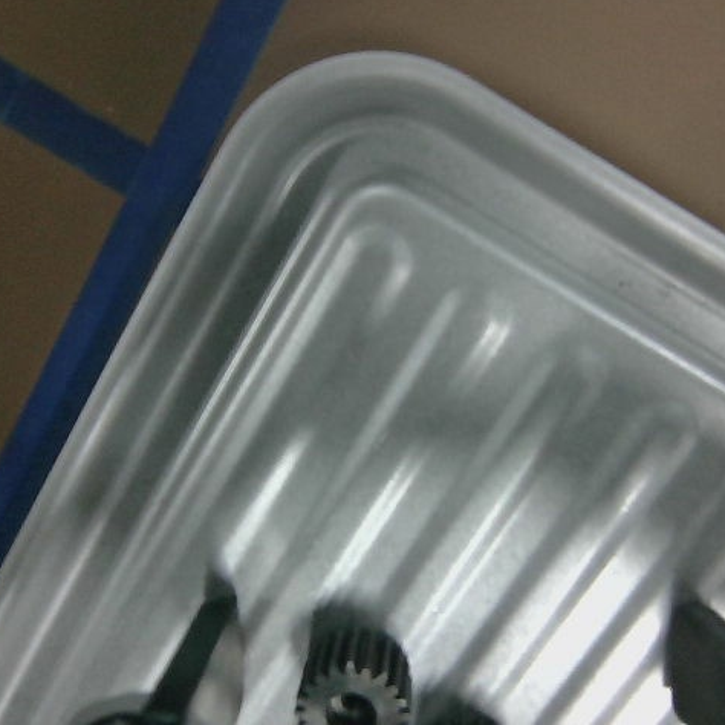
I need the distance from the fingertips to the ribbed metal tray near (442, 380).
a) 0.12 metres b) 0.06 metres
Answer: b
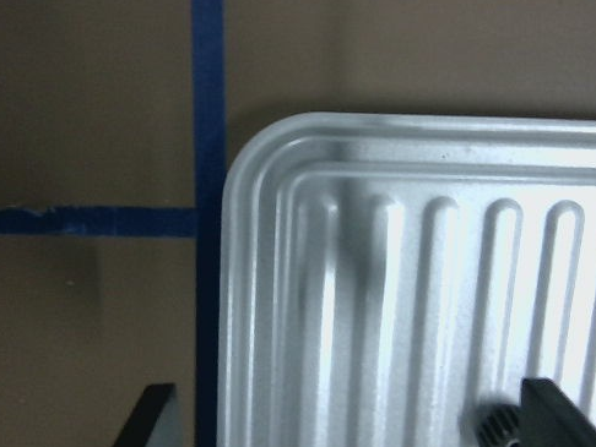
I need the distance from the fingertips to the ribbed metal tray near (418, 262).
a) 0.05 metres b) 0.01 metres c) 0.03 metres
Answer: a
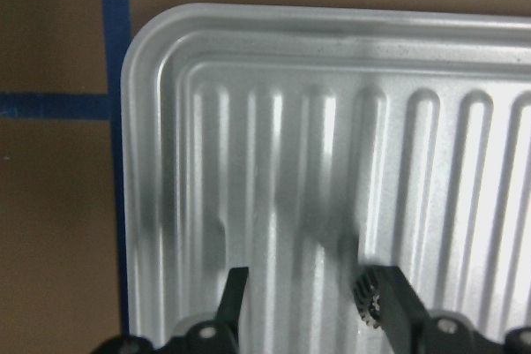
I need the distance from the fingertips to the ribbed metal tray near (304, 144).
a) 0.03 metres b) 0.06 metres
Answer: b
